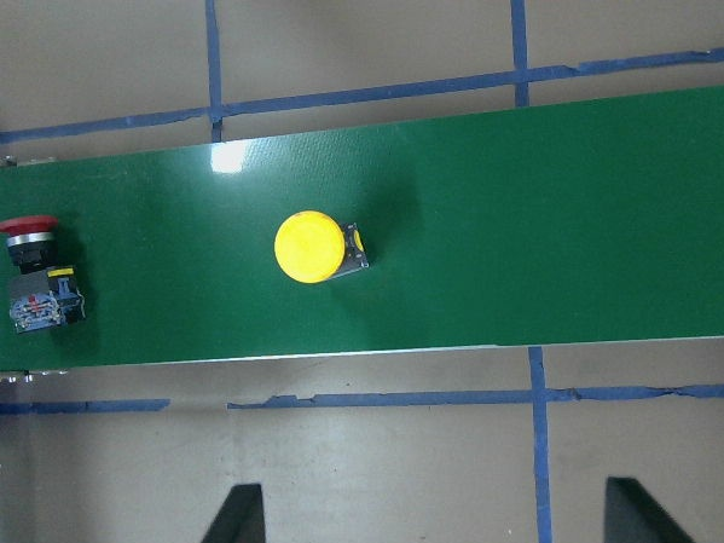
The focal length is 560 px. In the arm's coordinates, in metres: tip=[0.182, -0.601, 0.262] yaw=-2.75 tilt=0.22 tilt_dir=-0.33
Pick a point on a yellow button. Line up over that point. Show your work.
Yellow button: at (310, 250)
Where the gripper would land: (465, 374)
Offset right in the image ≈ -0.077 m
Offset up in the image ≈ 0.085 m
Image right, in the arm's axes = (cos(yaw), sin(yaw)) = (cos(-2.75), sin(-2.75)) = (-0.924, -0.382)
Image up, in the arm's axes = (-sin(yaw), cos(yaw)) = (0.382, -0.924)
Move = offset right × image right + offset up × image up = -0.077 × (-0.924, -0.382) + 0.085 × (0.382, -0.924) = (0.104, -0.049) m
Goal = tip + move = (0.182, -0.601) + (0.104, -0.049) = (0.286, -0.650) m
Distance to move = √(0.104² + (-0.049)²) = 0.115 m
Lined up to begin with (within 0.02 m)? 0.115 ≥ 0.02, so no
